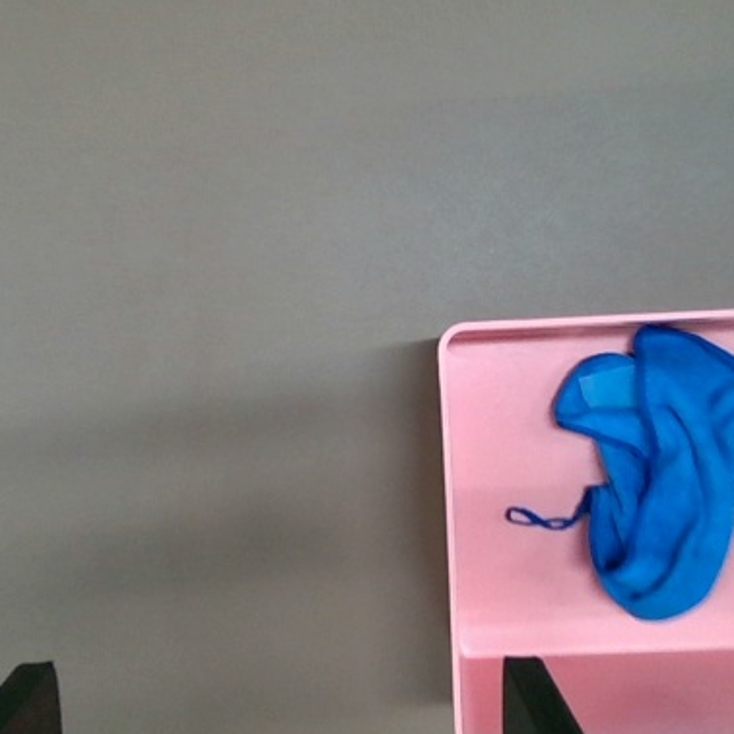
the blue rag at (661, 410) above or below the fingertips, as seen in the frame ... Above.
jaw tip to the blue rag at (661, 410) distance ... 37.2 cm.
